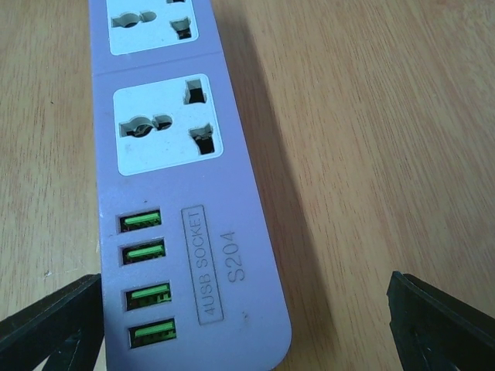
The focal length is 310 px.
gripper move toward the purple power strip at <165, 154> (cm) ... left: 2.6 / up: 3.8 / forward: 2.0
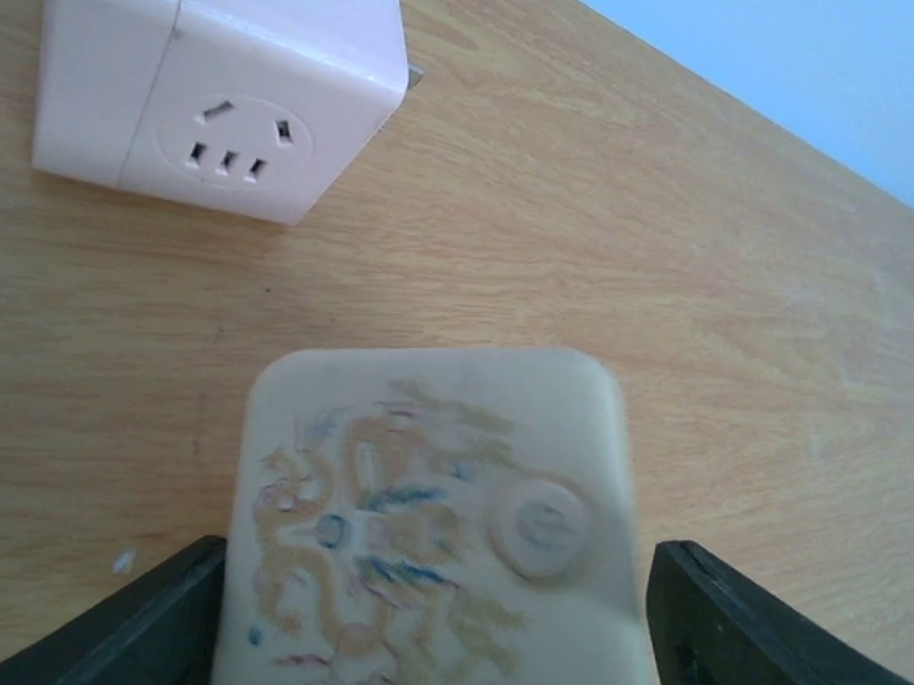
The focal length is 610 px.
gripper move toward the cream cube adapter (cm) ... left: 0.2 / up: 1.8 / back: 1.1
